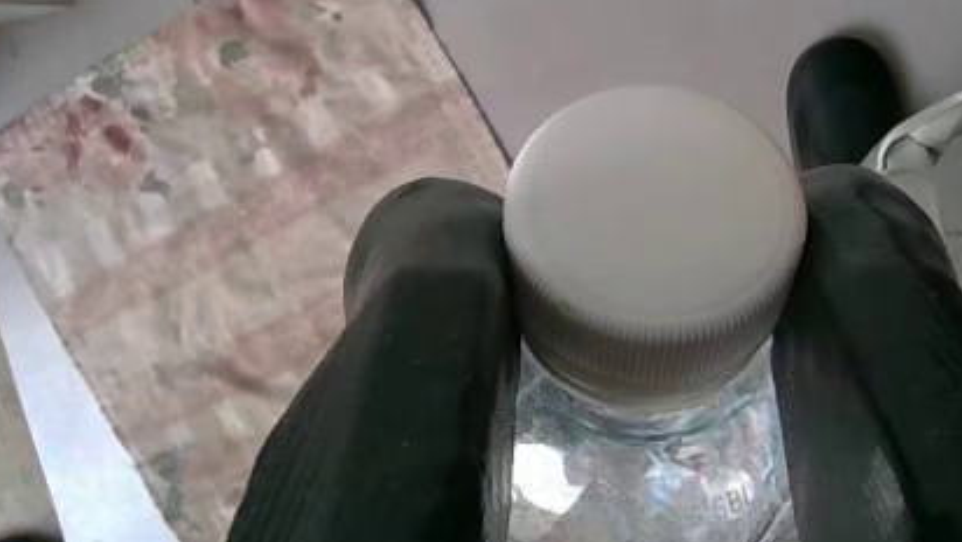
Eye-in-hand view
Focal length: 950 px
Should someone behind the camera, looking the same way, grab the white cap at [654, 218] with their right or left hand to avoid reaching across their body?
Answer:
right
To push the white cap at [654, 218] off the farther of the photo's left and right edges, which side of it do I poke, right or left?
Answer:
right
